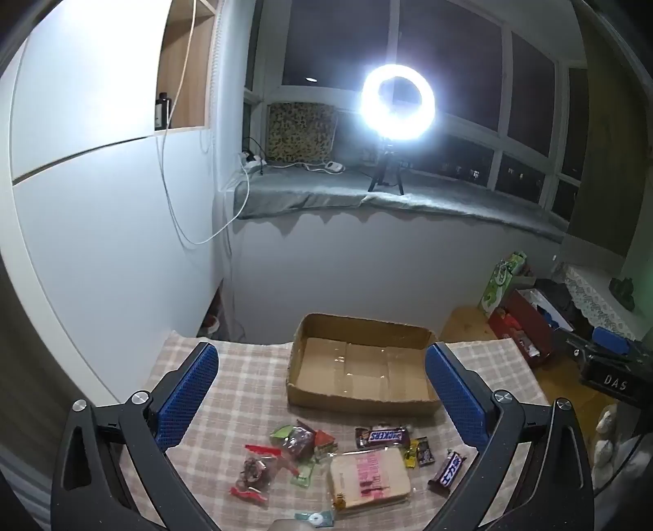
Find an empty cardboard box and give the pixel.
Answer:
(361,398)

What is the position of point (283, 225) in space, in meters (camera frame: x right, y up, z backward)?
(-0.121, 0.147, -0.787)

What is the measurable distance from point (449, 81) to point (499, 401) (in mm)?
1792

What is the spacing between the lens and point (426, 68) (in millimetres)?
1060

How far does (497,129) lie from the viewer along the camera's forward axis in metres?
1.234

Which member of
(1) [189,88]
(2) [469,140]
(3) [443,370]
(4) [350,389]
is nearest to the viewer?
(3) [443,370]

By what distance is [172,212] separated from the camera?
46.0 cm

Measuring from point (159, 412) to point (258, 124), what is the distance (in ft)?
4.760

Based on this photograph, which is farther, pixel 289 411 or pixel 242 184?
pixel 242 184

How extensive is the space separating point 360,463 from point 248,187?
2.424ft

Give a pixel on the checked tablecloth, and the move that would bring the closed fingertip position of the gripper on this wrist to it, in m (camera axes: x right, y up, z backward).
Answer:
(245, 392), offset (-0.129, -0.170, -0.245)

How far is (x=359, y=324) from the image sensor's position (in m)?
0.470

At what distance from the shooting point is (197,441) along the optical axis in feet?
0.919

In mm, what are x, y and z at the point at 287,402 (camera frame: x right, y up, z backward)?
(-57, -214, -370)

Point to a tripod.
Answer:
(387, 163)

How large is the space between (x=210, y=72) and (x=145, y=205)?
1.523ft

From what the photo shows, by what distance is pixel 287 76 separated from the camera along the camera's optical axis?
3.582 feet

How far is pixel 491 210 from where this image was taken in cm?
88.4

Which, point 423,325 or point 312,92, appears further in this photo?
point 312,92

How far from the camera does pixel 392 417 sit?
352 millimetres
